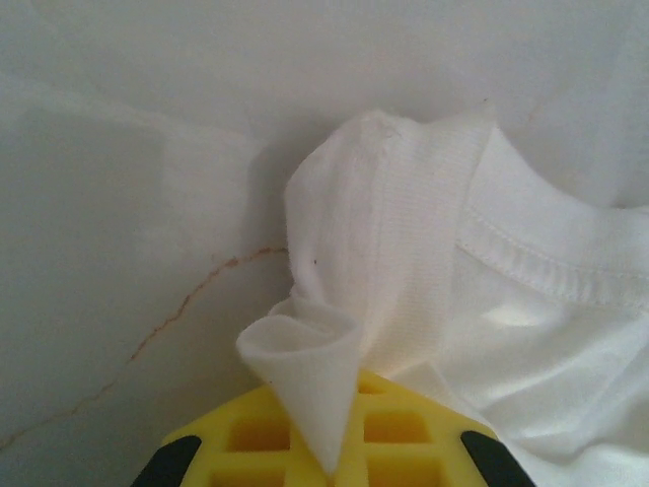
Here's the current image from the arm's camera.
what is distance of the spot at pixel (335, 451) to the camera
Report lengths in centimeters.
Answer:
5.9
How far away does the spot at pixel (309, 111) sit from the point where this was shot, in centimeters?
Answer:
8.5
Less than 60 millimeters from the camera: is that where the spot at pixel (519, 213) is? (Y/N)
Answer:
N
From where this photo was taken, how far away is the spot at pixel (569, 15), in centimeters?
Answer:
12.8
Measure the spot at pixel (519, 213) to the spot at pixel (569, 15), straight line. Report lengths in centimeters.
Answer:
6.7
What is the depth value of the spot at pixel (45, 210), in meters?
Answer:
0.064
